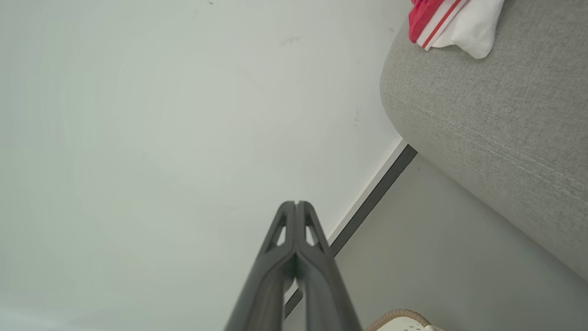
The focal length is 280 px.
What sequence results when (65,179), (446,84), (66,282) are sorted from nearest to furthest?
(446,84) → (65,179) → (66,282)

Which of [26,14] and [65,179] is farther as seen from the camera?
[65,179]

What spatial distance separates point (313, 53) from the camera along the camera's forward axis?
610 millimetres

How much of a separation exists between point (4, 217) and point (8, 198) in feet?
0.20

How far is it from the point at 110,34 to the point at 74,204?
41.7cm

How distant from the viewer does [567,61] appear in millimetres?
159

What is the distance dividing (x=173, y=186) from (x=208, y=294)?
38.9 centimetres

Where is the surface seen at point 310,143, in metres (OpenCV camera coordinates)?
(0.039, -0.055, 0.687)

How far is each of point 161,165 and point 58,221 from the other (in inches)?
12.59

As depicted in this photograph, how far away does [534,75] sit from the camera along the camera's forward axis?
0.18 m

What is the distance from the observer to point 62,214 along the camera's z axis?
0.67m

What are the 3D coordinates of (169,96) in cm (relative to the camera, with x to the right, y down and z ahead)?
(-27.0, -14.8, 60.5)

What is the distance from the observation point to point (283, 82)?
62.4cm

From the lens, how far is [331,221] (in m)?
0.79

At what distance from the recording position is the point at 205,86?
60.6cm

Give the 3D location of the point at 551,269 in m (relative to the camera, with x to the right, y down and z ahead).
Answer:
(0.394, 0.157, 0.380)

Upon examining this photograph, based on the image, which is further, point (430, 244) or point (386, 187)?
point (386, 187)

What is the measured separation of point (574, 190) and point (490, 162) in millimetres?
68

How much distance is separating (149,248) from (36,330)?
0.53 m

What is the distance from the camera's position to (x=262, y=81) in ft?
2.03

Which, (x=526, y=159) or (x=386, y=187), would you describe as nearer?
(x=526, y=159)

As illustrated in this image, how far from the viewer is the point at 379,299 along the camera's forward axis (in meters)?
0.65

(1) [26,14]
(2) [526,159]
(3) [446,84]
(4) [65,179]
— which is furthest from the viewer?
(4) [65,179]
